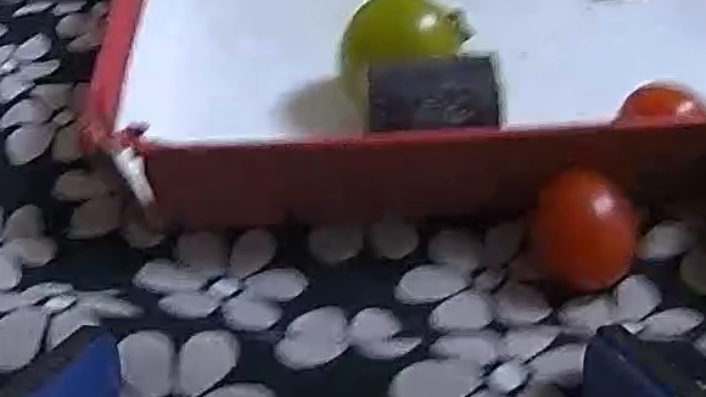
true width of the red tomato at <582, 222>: 25 mm
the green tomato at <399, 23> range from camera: 243 mm
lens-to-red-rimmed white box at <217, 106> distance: 263 mm
